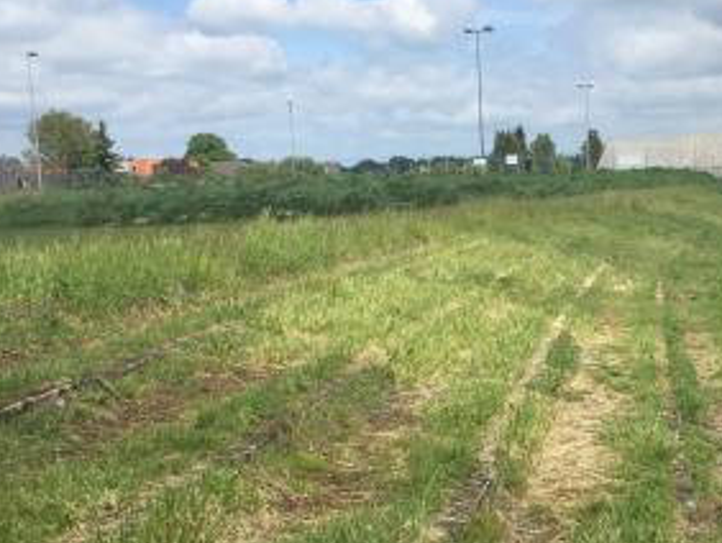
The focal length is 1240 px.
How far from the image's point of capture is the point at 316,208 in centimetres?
5605

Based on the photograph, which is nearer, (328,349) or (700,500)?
(700,500)

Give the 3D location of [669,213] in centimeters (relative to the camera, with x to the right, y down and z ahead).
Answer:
(1253, -240, 4980)

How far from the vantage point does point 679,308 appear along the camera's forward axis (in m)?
19.9

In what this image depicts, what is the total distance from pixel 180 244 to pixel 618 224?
24939 millimetres

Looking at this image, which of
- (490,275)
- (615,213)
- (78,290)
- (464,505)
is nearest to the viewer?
(464,505)

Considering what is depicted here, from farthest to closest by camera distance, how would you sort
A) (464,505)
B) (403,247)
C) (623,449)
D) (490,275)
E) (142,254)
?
(403,247) → (490,275) → (142,254) → (623,449) → (464,505)

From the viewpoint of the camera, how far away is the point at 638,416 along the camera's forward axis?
10.7 metres

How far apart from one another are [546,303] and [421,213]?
52.8 ft

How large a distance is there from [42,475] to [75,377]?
3219 millimetres

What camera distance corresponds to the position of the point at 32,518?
6.74 m

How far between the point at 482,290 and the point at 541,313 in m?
2.11

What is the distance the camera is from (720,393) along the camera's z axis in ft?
39.9

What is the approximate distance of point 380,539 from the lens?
659 cm

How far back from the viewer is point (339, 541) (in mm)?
6602

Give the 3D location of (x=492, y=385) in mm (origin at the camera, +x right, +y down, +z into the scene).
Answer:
(1262, 1091, 11840)

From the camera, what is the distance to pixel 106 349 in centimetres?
1280

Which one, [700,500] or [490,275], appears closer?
[700,500]

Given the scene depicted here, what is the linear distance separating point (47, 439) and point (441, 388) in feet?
14.0

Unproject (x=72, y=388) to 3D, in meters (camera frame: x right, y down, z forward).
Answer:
(-2.30, 0.95, 10.32)

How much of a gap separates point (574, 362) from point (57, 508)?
8116mm

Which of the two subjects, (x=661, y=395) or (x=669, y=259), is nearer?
(x=661, y=395)

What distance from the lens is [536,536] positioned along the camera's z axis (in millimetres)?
7364
